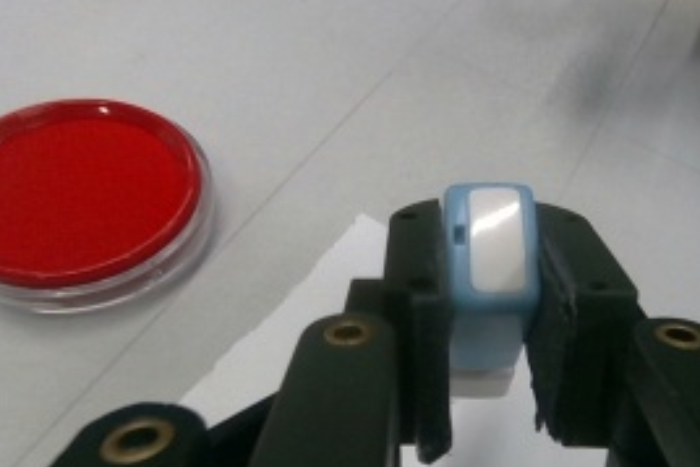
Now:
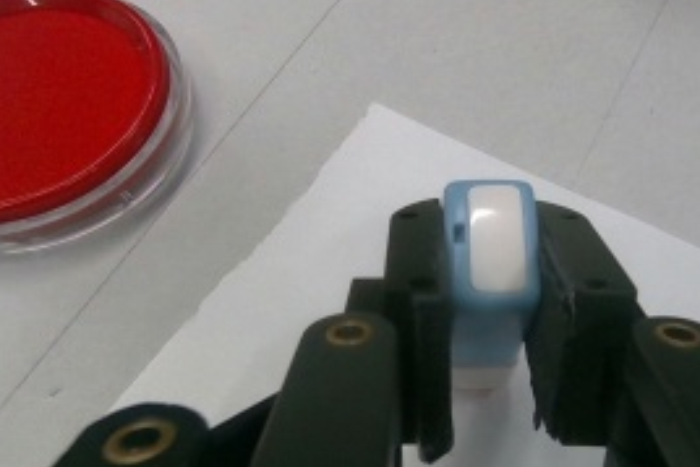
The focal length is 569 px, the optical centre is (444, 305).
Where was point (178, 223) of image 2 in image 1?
[198, 297]
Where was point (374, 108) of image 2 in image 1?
[361, 218]
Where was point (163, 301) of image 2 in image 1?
[183, 360]
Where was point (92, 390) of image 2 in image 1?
hidden
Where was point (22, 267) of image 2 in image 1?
[60, 325]
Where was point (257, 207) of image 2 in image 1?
[264, 289]
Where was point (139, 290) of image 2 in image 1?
[163, 350]
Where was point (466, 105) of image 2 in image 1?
hidden
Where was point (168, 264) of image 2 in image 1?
[188, 330]
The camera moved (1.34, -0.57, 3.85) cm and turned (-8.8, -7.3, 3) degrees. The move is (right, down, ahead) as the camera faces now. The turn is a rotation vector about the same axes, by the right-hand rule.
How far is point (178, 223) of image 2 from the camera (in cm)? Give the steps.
Match in image 1: (198, 297)
Lens distortion: small
With the camera's turn undone = (198, 297) rotated by (8.8, 7.3, -3) degrees = (275, 222)
Shift in x = 275 - 178 = 97 px
Pixels from centre = 275 - 444 = -169 px
Depth = (focal length · move right - pixels from centre · move ahead) / shift = (569 · 1.34 - (-169) · 3.85) / 97 = (762.46 - (-650.65)) / 97 = 1413.11 / 97 = 14.6 cm
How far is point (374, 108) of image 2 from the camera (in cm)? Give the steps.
Match in image 1: (361, 218)
Lens distortion: small
With the camera's turn undone = (361, 218) rotated by (8.8, 7.3, -3) degrees = (426, 130)
Shift in x = 426 - 374 = 52 px
Pixels from centre = 426 - 444 = -18 px
Depth = (focal length · move right - pixels from centre · move ahead) / shift = (569 · 1.34 - (-18) · 3.85) / 52 = (762.46 - (-69.3)) / 52 = 831.76 / 52 = 16.0 cm
